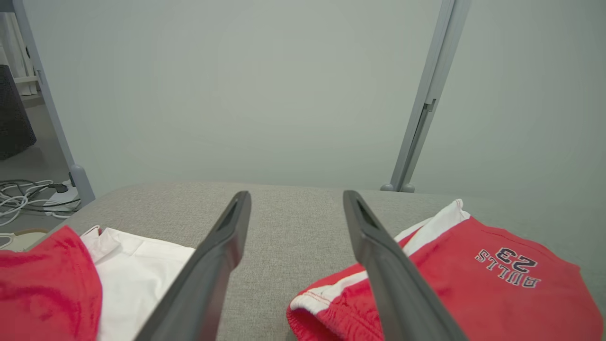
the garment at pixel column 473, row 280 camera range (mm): 226
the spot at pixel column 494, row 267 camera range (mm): 243
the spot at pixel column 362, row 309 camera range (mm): 155
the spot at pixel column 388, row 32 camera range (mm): 544
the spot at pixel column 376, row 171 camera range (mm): 716
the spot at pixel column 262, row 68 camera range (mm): 572
